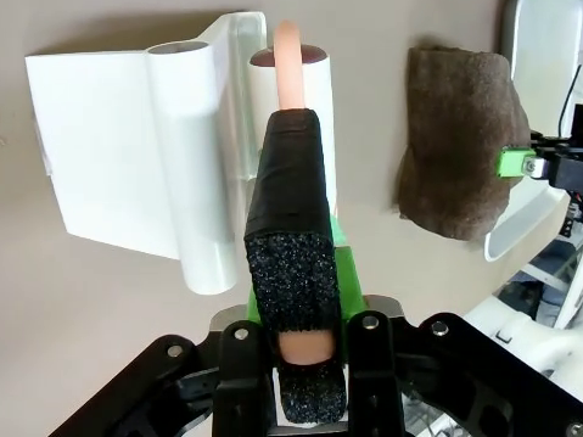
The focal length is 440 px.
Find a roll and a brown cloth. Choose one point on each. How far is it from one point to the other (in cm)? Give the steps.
Roll: at (181, 68), depth ~ 14.9 cm
Brown cloth: at (465, 113), depth ~ 34.0 cm
Gap in the image plane ~ 17.4 cm
Depth gap = 34.0 - 14.9 = 19.1 cm
Distance = sqrt(gap in the image plane**2 + depth gap**2) = sqrt(17.4**2 + 19.1**2) = 25.8 cm
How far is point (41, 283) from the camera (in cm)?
22.7
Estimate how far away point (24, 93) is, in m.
0.192
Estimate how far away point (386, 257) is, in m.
0.438
